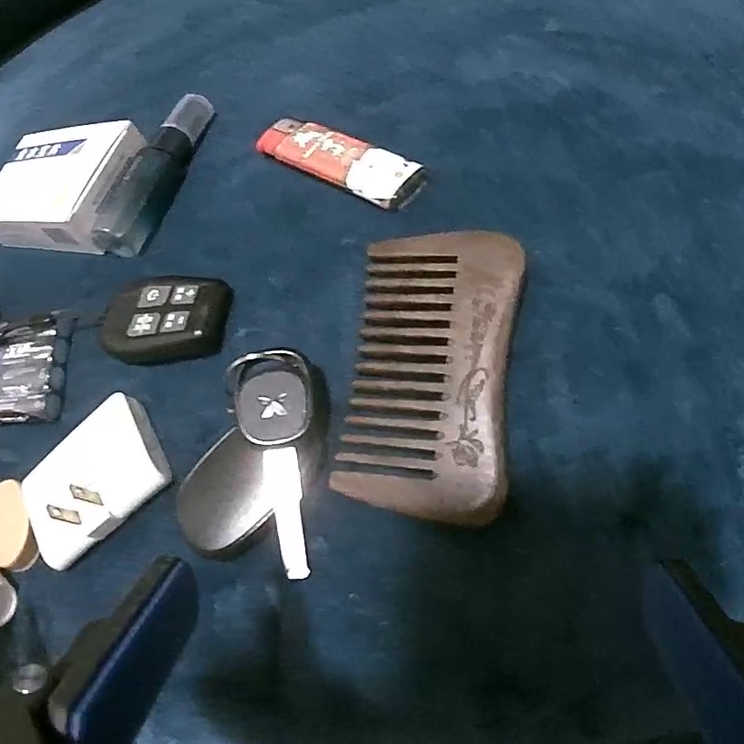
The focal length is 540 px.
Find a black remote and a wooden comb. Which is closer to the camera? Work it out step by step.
Black remote: at (169, 319), depth ~ 18.3 cm
Wooden comb: at (448, 380), depth ~ 16.1 cm
Compare the depths: 16.1 < 18.3
Closer to the camera: wooden comb
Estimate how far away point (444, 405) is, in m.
0.160
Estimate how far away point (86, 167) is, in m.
0.205
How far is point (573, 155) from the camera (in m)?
0.185
